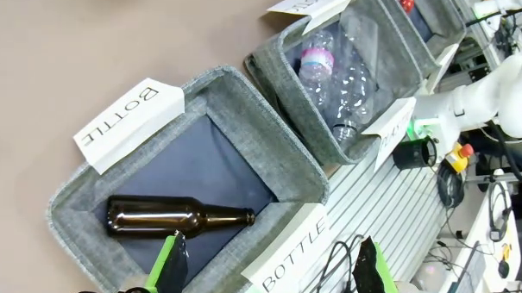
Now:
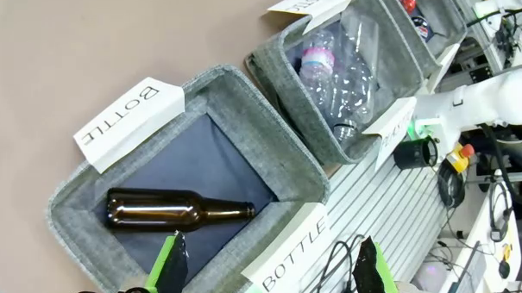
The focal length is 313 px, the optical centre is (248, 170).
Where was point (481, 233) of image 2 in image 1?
[480, 233]
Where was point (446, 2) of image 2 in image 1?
[445, 2]
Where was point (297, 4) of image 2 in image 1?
[296, 5]
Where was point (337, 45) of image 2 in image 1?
[337, 45]
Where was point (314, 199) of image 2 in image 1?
[314, 199]
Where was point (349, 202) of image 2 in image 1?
[348, 202]
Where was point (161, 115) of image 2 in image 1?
[161, 116]
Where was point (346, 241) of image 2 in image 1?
[345, 241]
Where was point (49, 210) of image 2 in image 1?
[49, 211]
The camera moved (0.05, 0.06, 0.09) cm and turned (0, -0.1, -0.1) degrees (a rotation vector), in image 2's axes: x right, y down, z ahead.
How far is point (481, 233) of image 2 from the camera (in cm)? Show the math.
Same point in image 1: (480, 233)
Lens distortion: too large to triangulate
Depth by eye ≈ 81.9 cm
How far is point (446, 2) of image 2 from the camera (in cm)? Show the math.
Same point in image 1: (445, 2)
Lens distortion: too large to triangulate
Depth by eye ≈ 63.2 cm
